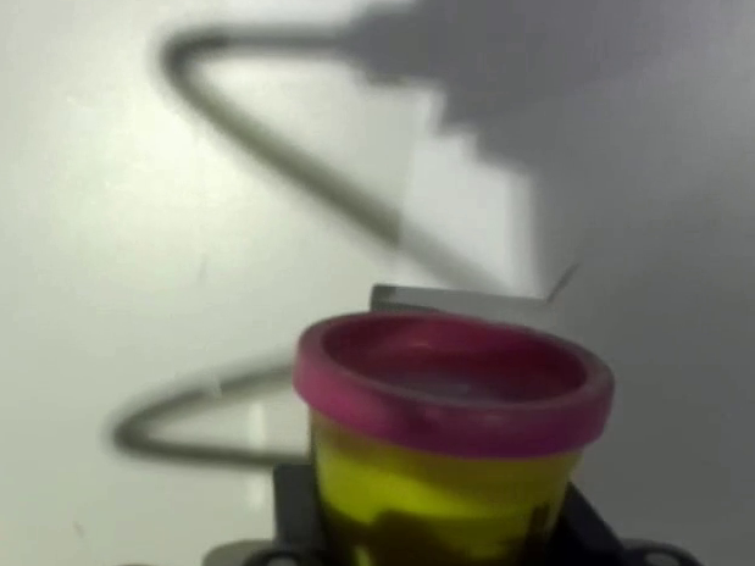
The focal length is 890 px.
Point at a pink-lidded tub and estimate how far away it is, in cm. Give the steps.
Position in the image: (451, 473)
Opposite edges: (310, 439), (545, 538)
Apparent size = sqrt((545 - 310)**2 + (538 - 439)**2) = 255 px
True size ~ 3.9 cm
Depth = focal length * true size / apparent size = 890 * 3.9 / 255 = 13.6 cm
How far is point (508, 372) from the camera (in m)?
0.157
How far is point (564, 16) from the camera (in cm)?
16.6
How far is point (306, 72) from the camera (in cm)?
17.6
